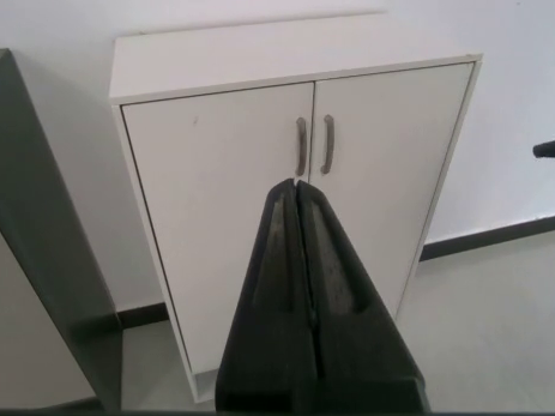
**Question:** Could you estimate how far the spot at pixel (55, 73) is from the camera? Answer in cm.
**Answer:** around 77.5 centimetres

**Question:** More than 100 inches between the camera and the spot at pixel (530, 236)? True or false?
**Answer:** false

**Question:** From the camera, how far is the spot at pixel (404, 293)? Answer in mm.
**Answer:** around 1027 millimetres

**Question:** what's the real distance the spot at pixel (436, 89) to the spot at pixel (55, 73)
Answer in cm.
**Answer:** around 73.3 centimetres

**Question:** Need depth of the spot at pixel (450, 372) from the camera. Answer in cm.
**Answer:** around 117.1 centimetres

